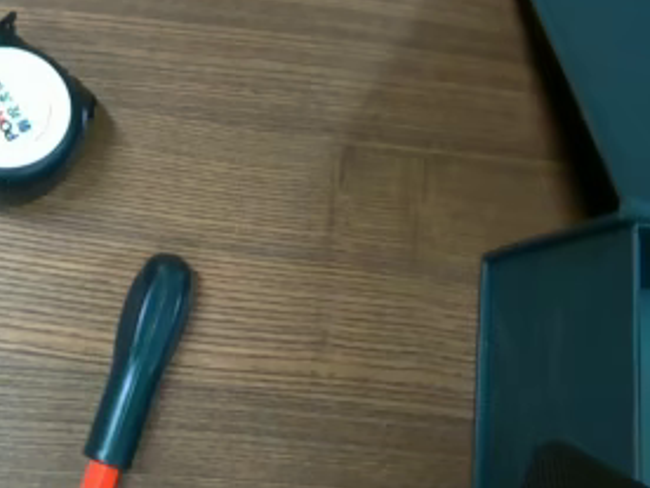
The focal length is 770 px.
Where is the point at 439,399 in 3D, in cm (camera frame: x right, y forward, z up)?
(4.2, 31.5, -6.0)

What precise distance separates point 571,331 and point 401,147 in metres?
0.10

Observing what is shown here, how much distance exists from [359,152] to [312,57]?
0.145ft

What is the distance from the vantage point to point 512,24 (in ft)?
1.18

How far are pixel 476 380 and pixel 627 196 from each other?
9.9cm

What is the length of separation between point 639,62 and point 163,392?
0.22 m

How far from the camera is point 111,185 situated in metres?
0.28

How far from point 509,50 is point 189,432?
0.21 m

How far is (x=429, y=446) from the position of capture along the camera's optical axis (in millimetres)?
311

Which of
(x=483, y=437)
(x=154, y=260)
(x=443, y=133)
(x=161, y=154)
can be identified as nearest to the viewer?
(x=154, y=260)

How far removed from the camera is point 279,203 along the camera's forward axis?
12.04 inches

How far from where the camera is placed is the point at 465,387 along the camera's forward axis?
320 millimetres

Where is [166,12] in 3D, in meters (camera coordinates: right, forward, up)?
(-0.065, 0.303, 0.094)

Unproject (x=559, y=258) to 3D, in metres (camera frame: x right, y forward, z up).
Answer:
(0.079, 0.290, -0.004)

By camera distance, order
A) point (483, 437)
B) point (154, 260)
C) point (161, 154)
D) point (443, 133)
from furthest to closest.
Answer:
point (443, 133), point (483, 437), point (161, 154), point (154, 260)

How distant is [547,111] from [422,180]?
0.227 feet

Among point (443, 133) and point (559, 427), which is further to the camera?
point (443, 133)

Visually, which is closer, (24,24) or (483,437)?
(24,24)

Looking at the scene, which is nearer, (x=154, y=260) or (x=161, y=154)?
(x=154, y=260)

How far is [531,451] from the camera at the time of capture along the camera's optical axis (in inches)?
11.37

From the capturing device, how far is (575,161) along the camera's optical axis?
35.6 centimetres

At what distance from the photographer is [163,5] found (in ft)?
0.99

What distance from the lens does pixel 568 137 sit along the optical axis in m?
0.36
